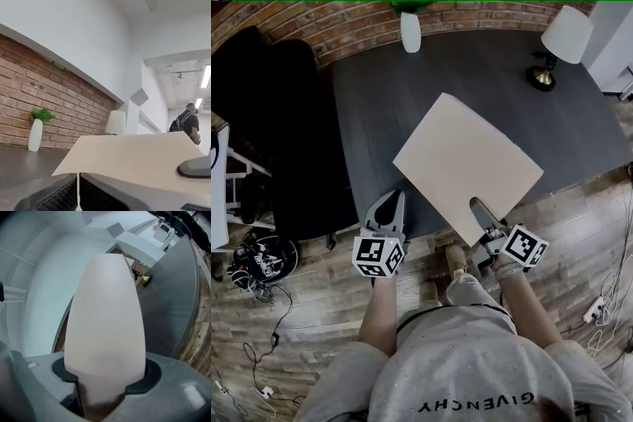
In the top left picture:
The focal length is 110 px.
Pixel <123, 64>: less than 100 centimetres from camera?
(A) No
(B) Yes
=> (A) No
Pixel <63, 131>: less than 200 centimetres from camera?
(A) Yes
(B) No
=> (A) Yes
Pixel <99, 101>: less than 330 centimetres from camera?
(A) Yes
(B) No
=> (A) Yes
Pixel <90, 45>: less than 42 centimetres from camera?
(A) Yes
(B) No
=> (B) No
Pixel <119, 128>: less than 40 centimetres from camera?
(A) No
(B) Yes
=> (A) No
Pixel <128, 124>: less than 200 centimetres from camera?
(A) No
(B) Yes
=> (B) Yes
